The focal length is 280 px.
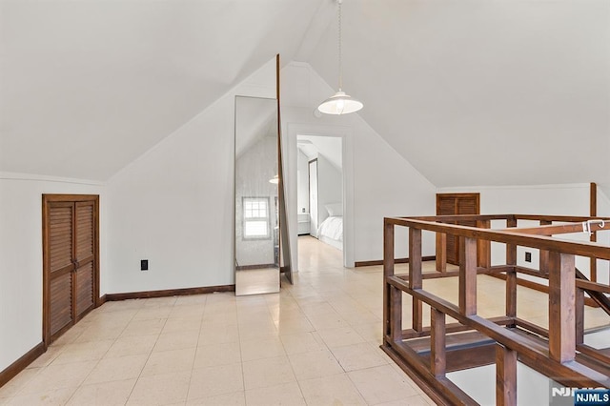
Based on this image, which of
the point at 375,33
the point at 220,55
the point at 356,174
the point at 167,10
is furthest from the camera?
the point at 356,174

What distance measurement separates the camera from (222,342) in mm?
2203

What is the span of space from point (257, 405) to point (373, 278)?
8.68 feet

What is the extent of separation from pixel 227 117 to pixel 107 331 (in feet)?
8.06

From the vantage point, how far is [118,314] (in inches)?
108

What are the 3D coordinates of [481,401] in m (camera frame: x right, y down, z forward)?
(1.21, 1.36, 1.91)

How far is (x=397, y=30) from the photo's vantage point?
2.79 m

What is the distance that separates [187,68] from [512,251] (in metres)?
3.03

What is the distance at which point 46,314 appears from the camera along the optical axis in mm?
2064

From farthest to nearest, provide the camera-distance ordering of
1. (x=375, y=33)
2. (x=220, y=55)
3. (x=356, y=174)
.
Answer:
1. (x=356, y=174)
2. (x=375, y=33)
3. (x=220, y=55)

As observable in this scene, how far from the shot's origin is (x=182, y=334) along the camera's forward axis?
7.72ft

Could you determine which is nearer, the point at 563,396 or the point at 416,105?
the point at 563,396

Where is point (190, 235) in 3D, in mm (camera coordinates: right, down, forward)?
(-1347, 386, 3281)

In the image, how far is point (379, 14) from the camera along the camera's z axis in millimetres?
2791

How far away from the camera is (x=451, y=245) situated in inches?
179

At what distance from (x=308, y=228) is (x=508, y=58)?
6.45 meters

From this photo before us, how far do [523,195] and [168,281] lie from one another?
14.9 ft

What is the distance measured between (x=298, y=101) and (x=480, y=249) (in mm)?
3174

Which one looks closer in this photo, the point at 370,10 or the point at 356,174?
the point at 370,10

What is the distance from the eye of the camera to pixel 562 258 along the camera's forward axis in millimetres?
1044

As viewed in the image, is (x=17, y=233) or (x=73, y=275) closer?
(x=17, y=233)

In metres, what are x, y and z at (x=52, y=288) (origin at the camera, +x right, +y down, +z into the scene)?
(-1.97, 0.67, 2.18)

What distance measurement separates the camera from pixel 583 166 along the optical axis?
9.14 ft
